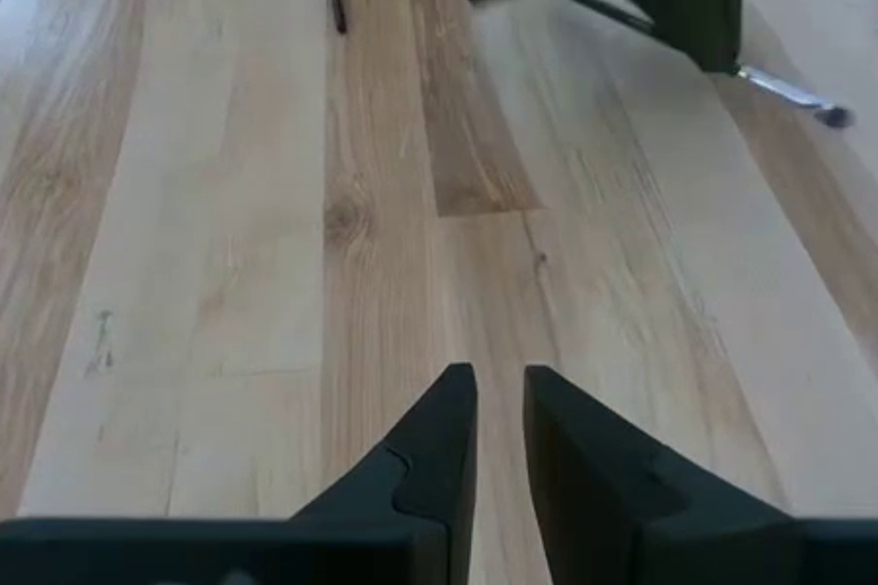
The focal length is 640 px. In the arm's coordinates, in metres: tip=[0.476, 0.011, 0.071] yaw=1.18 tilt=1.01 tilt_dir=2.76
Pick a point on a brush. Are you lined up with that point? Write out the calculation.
Brush: pixel (789, 94)
Spot straight below the gripper: (477, 526)
Error right in the image ~ 0.143 m
Error up in the image ~ 0.182 m
Image right, in the arm's axes = (cos(yaw), sin(yaw)) = (cos(1.18), sin(1.18)) = (0.381, 0.925)
Image up, in the arm's axes = (-sin(yaw), cos(yaw)) = (-0.925, 0.381)
Move = error right * image right + error up * image up = 0.143 * (0.381, 0.925) + 0.182 * (-0.925, 0.381) = (-0.114, 0.202) m
New position = tip + move = (0.476, 0.011) + (-0.114, 0.202) = (0.362, 0.213) m
Distance to move = sqrt((-0.114)**2 + 0.202**2) = 0.232 m
Lined up (within 0.02 m)? 0.232 >= 0.02, so no
